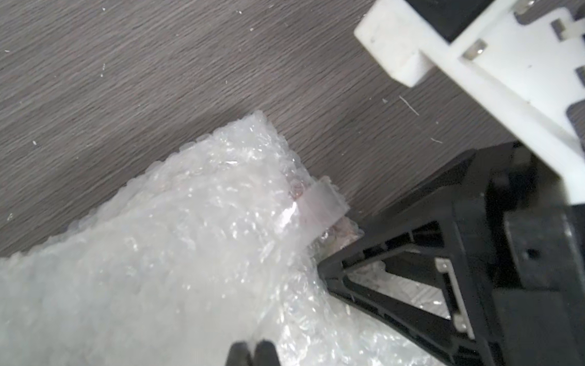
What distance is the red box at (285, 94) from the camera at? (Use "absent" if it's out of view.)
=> absent
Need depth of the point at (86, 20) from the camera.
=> 21 cm.
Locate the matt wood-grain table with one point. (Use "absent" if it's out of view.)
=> (170, 30)
